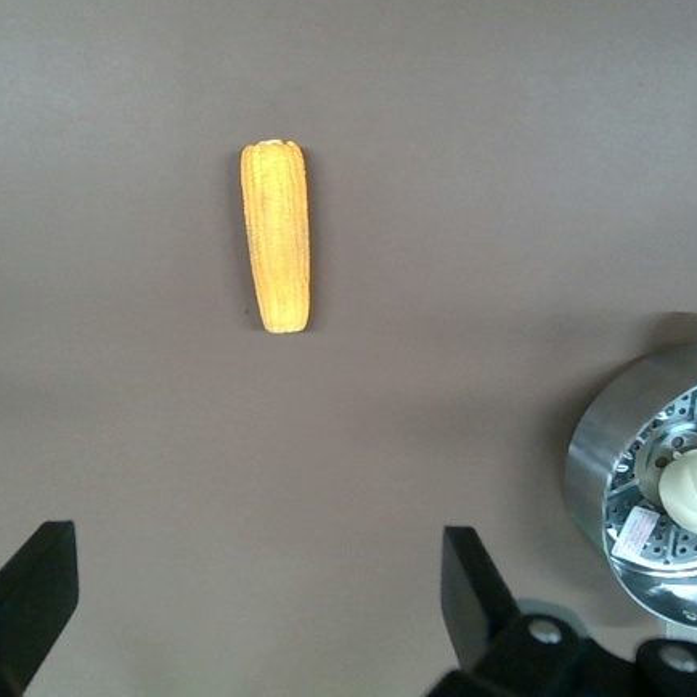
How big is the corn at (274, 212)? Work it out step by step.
Real size ≈ 15.2 cm
Endpoints: (270, 140), (283, 331)
Apparent size = √((283 − 270)² + (331 − 140)²) = 191 px
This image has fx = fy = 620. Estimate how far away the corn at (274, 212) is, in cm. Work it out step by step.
Depth = focal length × real size ÷ apparent size = 620 × 15.2 ÷ 191 = 49.3 cm
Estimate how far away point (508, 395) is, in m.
0.565
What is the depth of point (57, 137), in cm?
50.9
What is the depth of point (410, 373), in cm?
55.8
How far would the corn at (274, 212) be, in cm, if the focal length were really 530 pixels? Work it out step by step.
Depth = focal length × real size ÷ apparent size = 530 × 15.2 ÷ 191 = 42.2 cm
